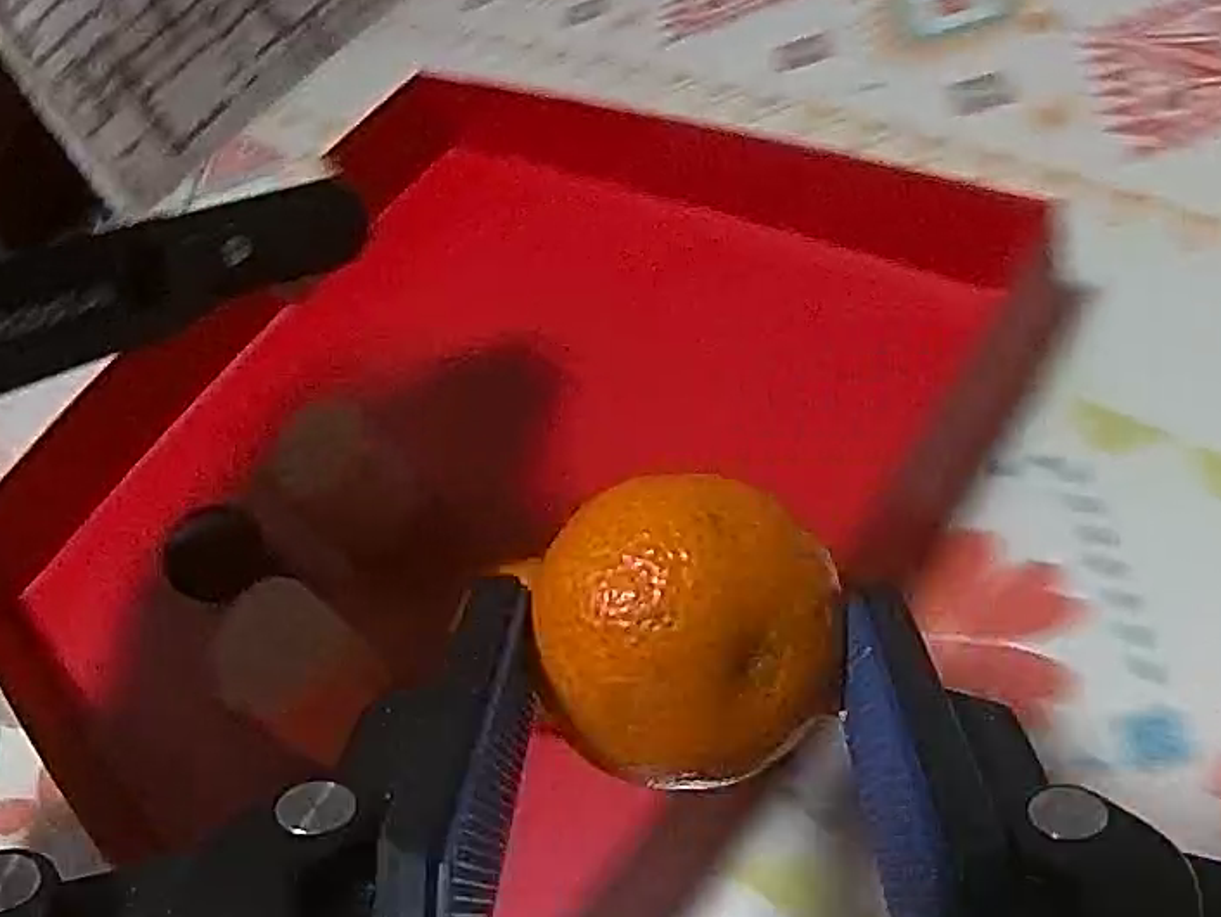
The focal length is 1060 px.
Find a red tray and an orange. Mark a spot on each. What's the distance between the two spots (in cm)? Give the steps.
Red tray: at (583, 296), depth ~ 29.8 cm
Orange: at (678, 608), depth ~ 10.7 cm
Gap in the image plane ~ 4.7 cm
Depth gap = 29.8 - 10.7 = 19.1 cm
Straight-line distance = sqrt(gap in the image plane**2 + depth gap**2) = sqrt(4.7**2 + 19.1**2) = 19.7 cm
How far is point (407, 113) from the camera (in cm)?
35.5
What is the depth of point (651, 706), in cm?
10.7
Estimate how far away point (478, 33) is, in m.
0.444
